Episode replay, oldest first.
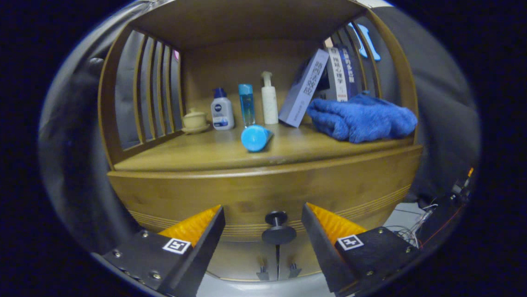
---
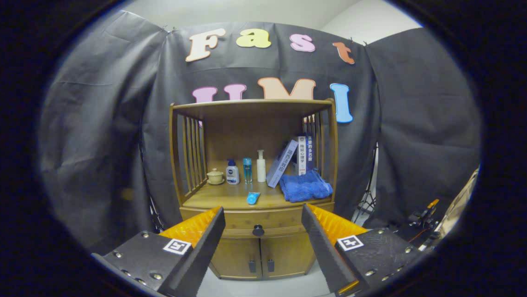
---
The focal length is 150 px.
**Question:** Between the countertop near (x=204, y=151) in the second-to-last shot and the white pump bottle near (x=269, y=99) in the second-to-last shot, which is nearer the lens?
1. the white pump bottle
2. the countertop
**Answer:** 2. the countertop

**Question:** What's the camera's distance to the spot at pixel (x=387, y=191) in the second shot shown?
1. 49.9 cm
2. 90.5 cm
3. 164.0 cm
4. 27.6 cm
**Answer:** 2. 90.5 cm

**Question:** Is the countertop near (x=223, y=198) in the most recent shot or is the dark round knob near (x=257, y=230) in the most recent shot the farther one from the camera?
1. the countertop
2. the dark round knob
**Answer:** 1. the countertop

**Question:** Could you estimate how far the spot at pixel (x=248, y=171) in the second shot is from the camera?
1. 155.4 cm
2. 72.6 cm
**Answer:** 2. 72.6 cm

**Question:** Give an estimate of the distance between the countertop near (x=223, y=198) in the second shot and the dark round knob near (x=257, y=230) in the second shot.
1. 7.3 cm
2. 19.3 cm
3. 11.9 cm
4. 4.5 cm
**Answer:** 2. 19.3 cm

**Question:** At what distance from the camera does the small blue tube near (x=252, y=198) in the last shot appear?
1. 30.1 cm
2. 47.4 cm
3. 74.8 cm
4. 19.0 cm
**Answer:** 2. 47.4 cm

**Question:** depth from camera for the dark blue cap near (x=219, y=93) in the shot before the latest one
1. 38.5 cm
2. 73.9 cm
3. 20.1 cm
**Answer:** 1. 38.5 cm

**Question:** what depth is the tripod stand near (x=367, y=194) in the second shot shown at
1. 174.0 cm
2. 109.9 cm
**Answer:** 2. 109.9 cm

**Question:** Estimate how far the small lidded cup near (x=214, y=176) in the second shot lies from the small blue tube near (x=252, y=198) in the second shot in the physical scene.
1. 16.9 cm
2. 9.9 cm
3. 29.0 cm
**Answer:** 3. 29.0 cm

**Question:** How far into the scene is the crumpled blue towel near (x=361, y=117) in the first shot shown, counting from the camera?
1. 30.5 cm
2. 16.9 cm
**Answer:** 2. 16.9 cm

